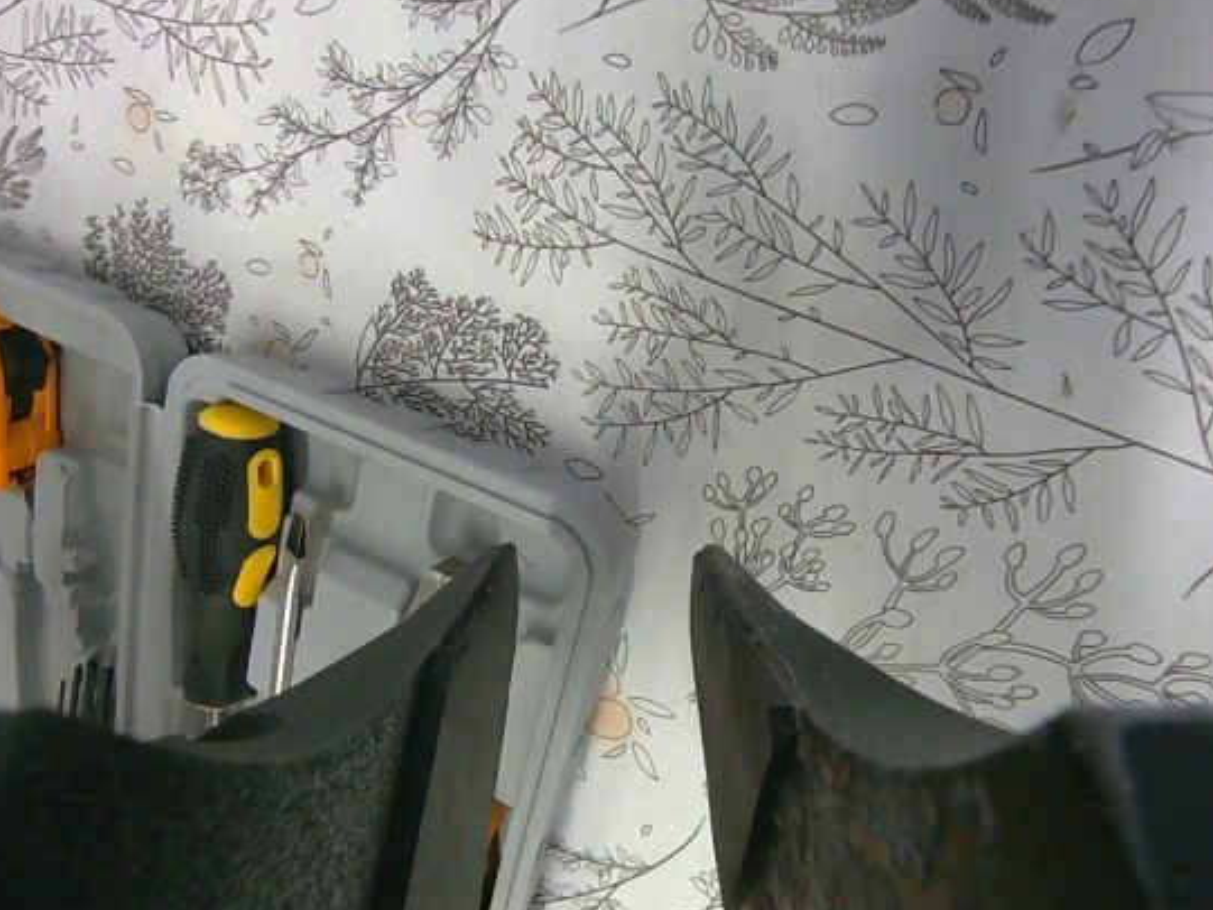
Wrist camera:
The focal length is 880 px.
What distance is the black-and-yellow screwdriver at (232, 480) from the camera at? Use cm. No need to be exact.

20 cm

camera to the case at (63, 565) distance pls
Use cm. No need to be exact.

25 cm

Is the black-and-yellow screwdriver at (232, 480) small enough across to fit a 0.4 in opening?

nope

